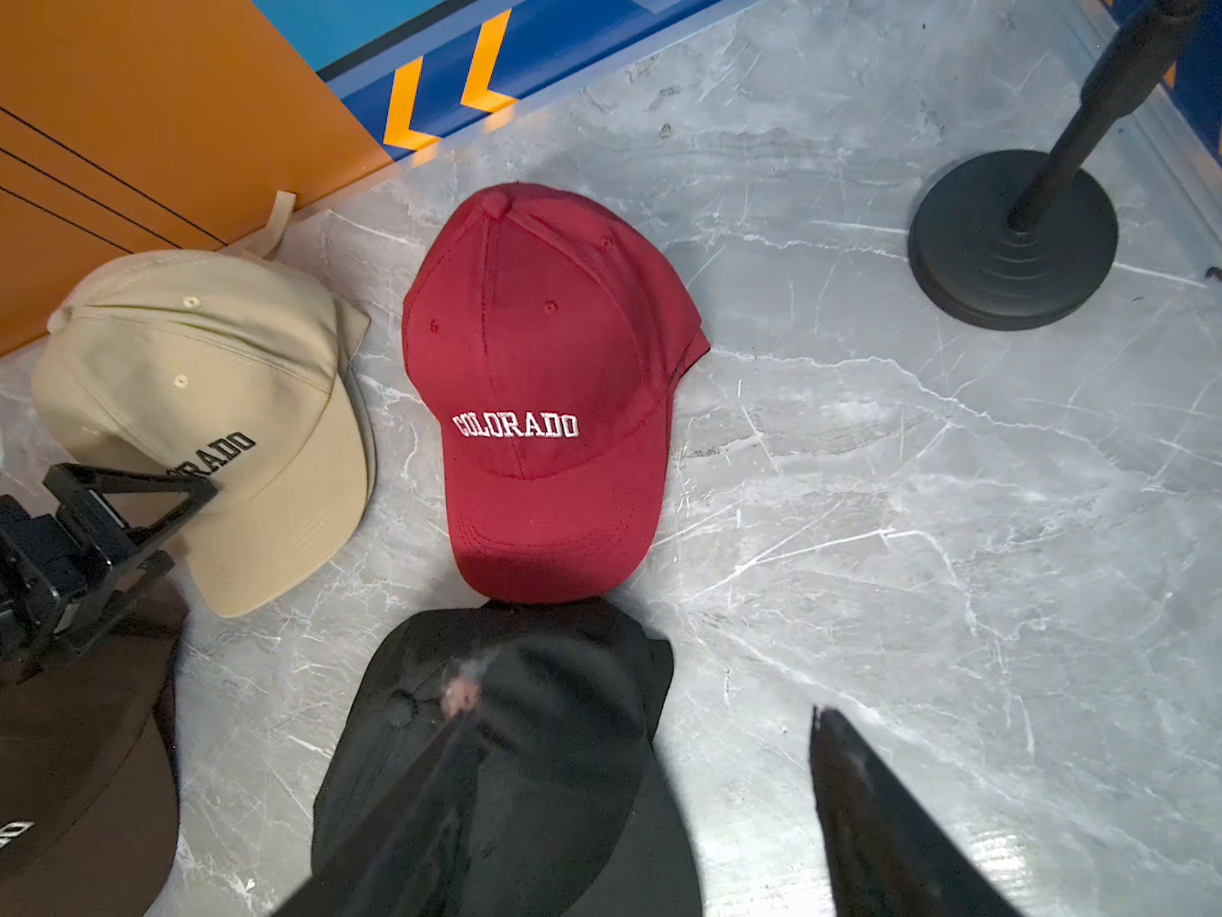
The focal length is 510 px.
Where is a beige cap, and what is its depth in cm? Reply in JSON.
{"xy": [189, 374], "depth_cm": 35.7}
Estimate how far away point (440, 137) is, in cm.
50.2
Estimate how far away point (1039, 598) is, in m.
0.292
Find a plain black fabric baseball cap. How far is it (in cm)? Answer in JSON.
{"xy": [577, 832], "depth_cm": 25.2}
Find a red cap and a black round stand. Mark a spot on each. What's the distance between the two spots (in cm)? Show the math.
Red cap: at (551, 332), depth: about 28.5 cm
Black round stand: at (1004, 278), depth: about 31.7 cm
Difference across the image: about 27.7 cm
Depth difference = 31.7 - 28.5 = 3.2 cm
Distance = sqrt(difference across the image^2 + depth difference^2) = sqrt(27.7^2 + 3.2^2) = 27.9 cm
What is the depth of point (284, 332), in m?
0.385
